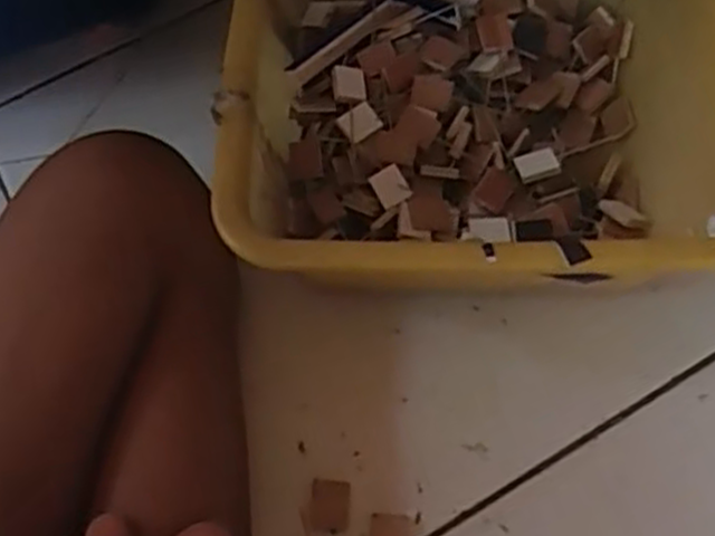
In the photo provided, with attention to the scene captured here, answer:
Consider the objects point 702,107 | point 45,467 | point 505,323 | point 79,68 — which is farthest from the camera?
point 79,68

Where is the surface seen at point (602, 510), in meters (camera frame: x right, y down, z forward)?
(0.127, 0.126, 0.473)

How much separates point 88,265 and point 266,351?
11.4cm

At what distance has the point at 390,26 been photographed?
0.534 meters

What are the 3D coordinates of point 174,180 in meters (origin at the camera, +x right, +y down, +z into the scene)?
(-0.097, -0.046, 0.449)

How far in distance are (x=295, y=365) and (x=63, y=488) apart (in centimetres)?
14.2

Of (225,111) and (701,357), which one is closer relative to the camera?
(225,111)

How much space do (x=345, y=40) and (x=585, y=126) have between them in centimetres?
16.2

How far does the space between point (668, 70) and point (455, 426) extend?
0.242m

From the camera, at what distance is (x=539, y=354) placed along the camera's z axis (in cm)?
50.9

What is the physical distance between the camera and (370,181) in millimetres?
513

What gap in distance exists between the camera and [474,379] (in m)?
0.502

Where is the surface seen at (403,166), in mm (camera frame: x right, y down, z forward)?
(27, -60, 513)

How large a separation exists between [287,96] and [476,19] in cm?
13.4

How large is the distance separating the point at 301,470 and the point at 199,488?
0.279ft

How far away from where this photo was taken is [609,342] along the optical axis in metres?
0.510

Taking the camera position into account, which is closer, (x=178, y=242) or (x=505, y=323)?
(x=178, y=242)

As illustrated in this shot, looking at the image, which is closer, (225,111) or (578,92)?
(225,111)

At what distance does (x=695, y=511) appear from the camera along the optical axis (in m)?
0.473

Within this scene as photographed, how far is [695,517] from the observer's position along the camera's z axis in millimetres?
472

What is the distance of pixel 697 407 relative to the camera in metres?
0.497

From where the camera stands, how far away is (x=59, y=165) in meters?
0.456

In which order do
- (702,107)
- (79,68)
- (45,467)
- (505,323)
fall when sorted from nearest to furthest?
(45,467) < (702,107) < (505,323) < (79,68)
